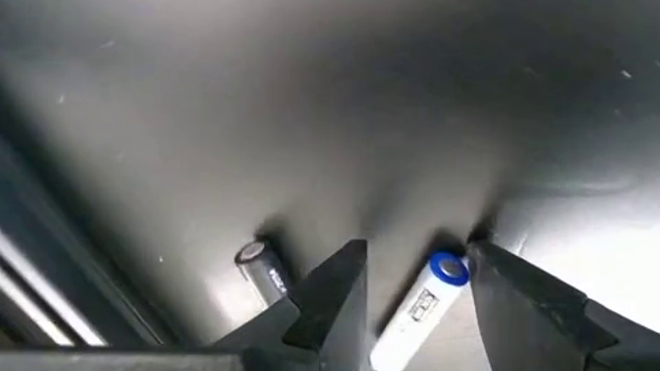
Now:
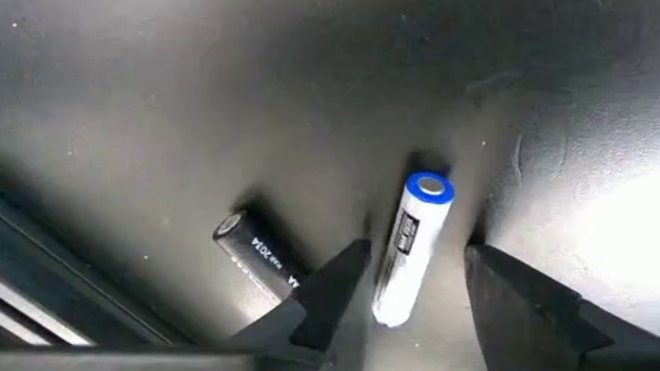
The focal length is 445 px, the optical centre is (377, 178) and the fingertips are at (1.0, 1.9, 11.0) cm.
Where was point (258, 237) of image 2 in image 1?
[275, 269]
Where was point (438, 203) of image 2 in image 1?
[454, 285]
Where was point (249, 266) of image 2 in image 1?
[263, 291]
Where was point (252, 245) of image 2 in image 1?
[269, 275]
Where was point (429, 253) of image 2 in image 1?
[435, 323]
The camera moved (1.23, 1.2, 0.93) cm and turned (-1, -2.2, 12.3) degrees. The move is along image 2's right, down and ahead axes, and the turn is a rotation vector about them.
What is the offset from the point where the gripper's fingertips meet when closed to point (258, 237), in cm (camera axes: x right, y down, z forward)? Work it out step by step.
Match in image 1: (275, 269)
Lens distortion: small
With the camera's turn undone = (275, 269) rotated by (1, 2.2, -12.3) degrees = (314, 278)
Disparity in x = 314 - 258 = 56 px
Pixels from centre = 314 - 377 = -63 px
Depth = (focal length × move right - pixels from centre × move ahead) / disparity = (445 × 1.23 - (-63) × 0.93) / 56 = (547.35 - (-58.59)) / 56 = 605.94 / 56 = 10.8 cm
Right of the camera = (x - centre x) × depth / focal length = (258 - 377) × 10.8 / 445 = -2.9 cm
Down from the camera = (y - centre y) × depth / focal length = (237 - 178) × 10.8 / 445 = 1.4 cm
Offset = (right, down, depth) - fingertips = (-2.9, 1.4, 10.8) - (1.0, 1.9, 11.0) = (-3.9, -0.5, -0.2) cm
Between the fingers? maybe
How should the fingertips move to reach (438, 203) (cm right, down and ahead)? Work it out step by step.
Match in image 1: (454, 285)
Lens distortion: small
With the camera's turn undone = (454, 285) rotated by (1, 2.2, -12.3) degrees = (492, 257)
Disparity in x = 492 - 438 = 54 px
Pixels from centre = 492 - 377 = 115 px
Depth = (focal length × move right - pixels from centre × move ahead) / disparity = (445 × 1.23 - 115 × 0.93) / 54 = (547.35 - 106.95) / 54 = 440.4 / 54 = 8.2 cm
Right of the camera = (x - centre x) × depth / focal length = (438 - 377) × 8.2 / 445 = 1.1 cm
Down from the camera = (y - centre y) × depth / focal length = (203 - 178) × 8.2 / 445 = 0.5 cm
Offset = (right, down, depth) - fingertips = (1.1, 0.5, 8.2) - (1.0, 1.9, 11.0) = (0.1, -1.4, -2.8) cm
Between the fingers? no
